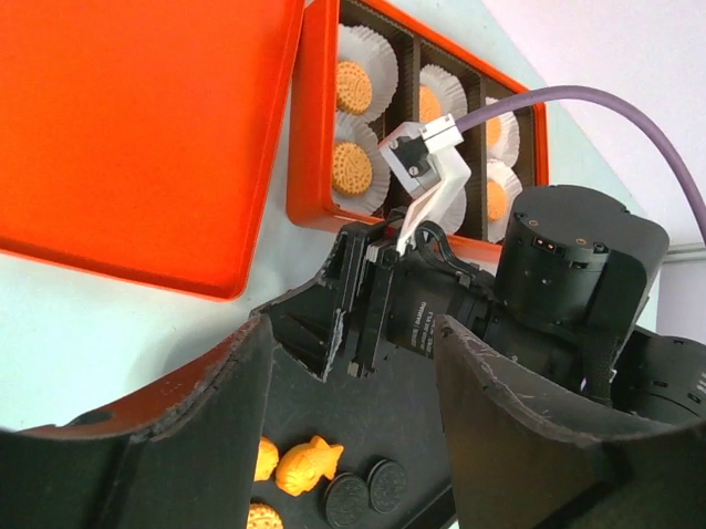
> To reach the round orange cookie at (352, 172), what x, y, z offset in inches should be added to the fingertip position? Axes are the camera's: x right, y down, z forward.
(-0.1, -4.0, 10.8)
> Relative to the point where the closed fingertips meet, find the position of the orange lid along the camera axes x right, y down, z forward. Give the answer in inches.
(-6.7, -3.6, 6.1)
